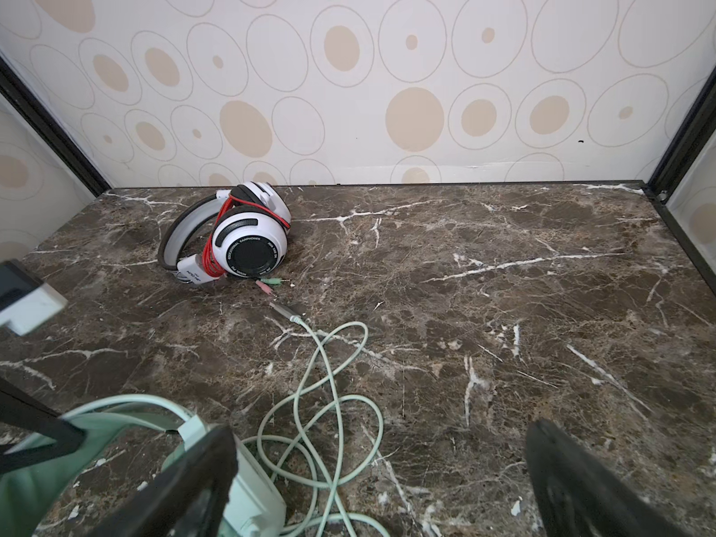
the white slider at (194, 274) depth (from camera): 45.7 centimeters.
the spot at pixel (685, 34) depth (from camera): 35.7 centimeters.
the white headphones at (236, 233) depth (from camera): 41.1 centimeters.
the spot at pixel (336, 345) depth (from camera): 37.6 centimeters.
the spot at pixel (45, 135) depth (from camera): 69.0 centimeters.
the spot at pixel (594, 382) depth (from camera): 28.9 centimeters.
